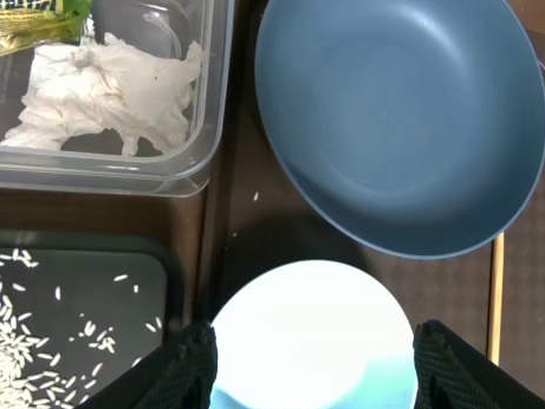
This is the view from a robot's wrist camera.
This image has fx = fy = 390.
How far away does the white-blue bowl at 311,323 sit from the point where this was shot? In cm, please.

23.6 centimetres

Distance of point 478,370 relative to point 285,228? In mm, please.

181 millimetres

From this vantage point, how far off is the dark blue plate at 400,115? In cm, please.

26.9 centimetres

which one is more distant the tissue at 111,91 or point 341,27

point 341,27

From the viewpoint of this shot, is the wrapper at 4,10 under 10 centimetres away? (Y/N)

N

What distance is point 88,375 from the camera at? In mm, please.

211 millimetres

